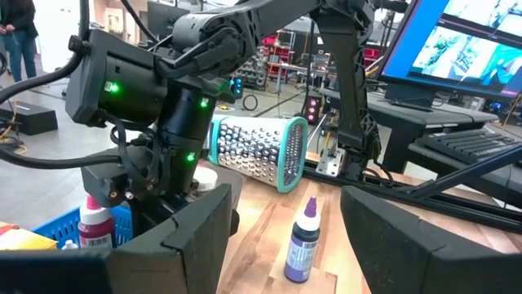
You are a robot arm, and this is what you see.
From the camera's view, can you rule out the white cap at (205, 175) being to the right of the bottle at (305, 231)? yes
If the white cap at (205, 175) slides right in the image, does the sideways gap between it and the bottle at (305, 231) get smaller? yes
